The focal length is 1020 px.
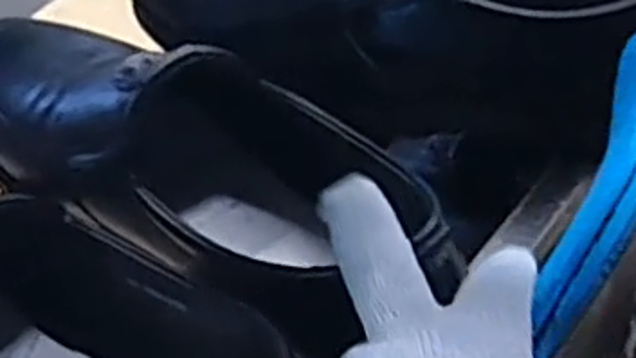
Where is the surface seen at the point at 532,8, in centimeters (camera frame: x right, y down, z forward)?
(9.8, -7.8, 46.0)

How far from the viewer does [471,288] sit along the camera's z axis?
321 millimetres

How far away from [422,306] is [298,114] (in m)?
0.140

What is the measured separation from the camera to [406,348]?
290 millimetres

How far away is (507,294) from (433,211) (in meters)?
0.057

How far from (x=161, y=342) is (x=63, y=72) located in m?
0.146

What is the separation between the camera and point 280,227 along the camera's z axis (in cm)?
44.8

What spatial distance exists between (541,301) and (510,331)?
21 mm

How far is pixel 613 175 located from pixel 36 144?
0.247 m

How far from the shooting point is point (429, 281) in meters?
0.322

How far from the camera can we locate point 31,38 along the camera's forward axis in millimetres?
508

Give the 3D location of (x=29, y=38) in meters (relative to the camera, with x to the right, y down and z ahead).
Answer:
(-0.139, -0.068, 0.507)

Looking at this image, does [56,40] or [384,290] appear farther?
[56,40]

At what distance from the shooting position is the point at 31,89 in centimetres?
47.5

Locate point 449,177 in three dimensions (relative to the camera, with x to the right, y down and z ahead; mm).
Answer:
(89, -1, 680)

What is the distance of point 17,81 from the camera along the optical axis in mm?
482

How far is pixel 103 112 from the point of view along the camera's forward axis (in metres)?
0.407

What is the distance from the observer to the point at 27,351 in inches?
16.77

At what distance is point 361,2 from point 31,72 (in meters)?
0.157
